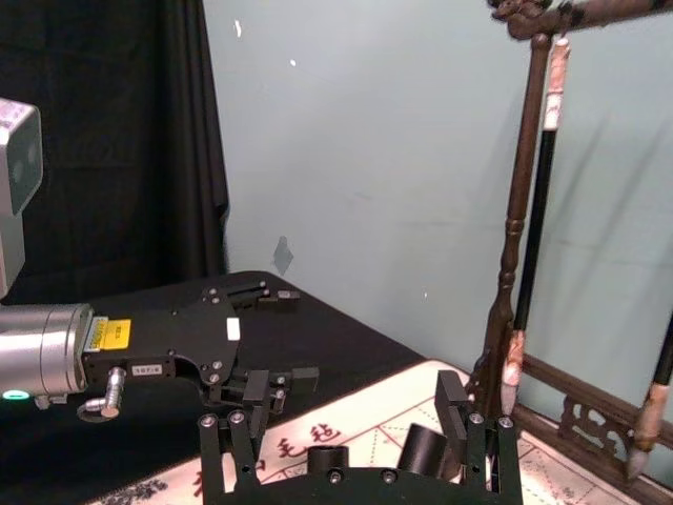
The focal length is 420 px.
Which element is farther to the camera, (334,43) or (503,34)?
(334,43)

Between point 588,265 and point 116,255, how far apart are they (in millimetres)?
790

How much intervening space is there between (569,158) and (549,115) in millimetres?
133

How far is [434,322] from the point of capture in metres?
0.511

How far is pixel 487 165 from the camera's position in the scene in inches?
16.66

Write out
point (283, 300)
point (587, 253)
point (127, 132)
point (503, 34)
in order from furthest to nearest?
point (127, 132)
point (503, 34)
point (587, 253)
point (283, 300)

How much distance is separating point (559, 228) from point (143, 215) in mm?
758

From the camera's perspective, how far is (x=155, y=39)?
80.6 cm

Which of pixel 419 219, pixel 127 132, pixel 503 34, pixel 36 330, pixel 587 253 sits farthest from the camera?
pixel 127 132

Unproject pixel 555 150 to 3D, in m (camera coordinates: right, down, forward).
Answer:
(0.196, -0.090, 0.364)

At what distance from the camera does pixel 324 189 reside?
641 millimetres

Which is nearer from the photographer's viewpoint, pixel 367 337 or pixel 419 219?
pixel 419 219

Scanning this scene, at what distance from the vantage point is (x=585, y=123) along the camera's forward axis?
1.123ft

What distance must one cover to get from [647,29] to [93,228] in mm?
832

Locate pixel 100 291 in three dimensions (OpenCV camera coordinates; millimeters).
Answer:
(-452, 76, 795)

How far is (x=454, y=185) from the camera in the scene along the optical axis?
0.458 metres

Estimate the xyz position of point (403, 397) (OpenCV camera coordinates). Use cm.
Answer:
(7.3, 15.2, 43.4)

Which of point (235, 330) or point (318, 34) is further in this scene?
point (318, 34)

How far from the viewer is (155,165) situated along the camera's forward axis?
844 mm

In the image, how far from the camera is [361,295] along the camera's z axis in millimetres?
614

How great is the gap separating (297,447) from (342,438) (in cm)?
4.2

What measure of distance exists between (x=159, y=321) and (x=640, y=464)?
0.314m

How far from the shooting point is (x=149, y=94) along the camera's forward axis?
2.670 ft
